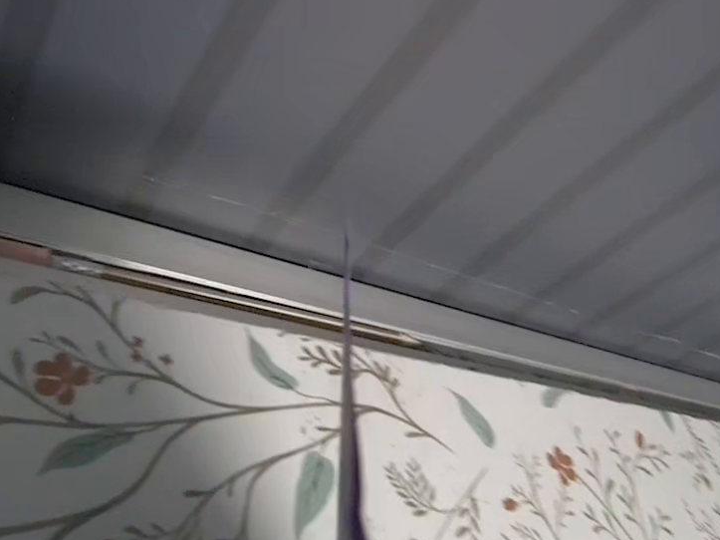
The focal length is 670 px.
lens-to-spot at (665, 154) distance:
30.1 cm
lens-to-spot at (468, 85) distance:
24.9 cm
lens-to-spot at (572, 525) distance:
31.7 cm
